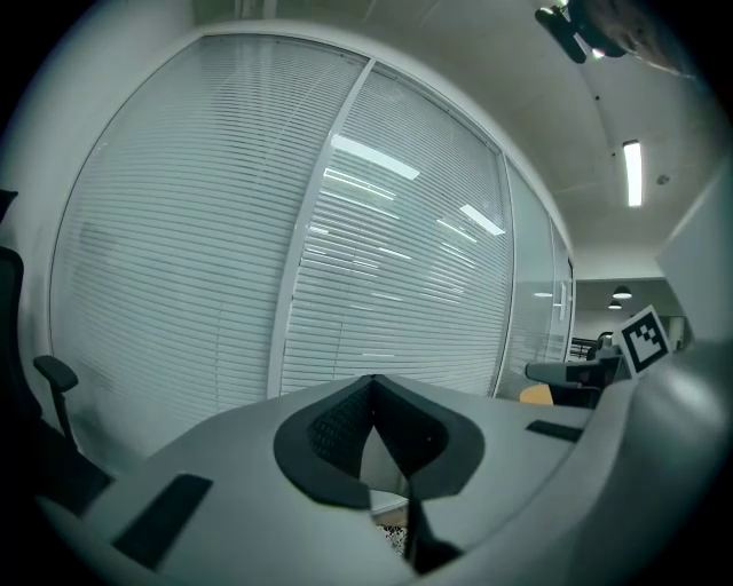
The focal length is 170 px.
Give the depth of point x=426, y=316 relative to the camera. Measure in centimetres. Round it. roughly 60 cm
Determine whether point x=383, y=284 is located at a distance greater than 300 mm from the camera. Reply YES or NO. YES
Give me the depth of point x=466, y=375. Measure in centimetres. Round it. roughly 70 cm
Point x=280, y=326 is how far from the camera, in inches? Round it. roughly 17 in
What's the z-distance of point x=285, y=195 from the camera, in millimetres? roughly 426 mm
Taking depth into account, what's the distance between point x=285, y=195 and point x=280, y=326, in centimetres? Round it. roughly 37 cm
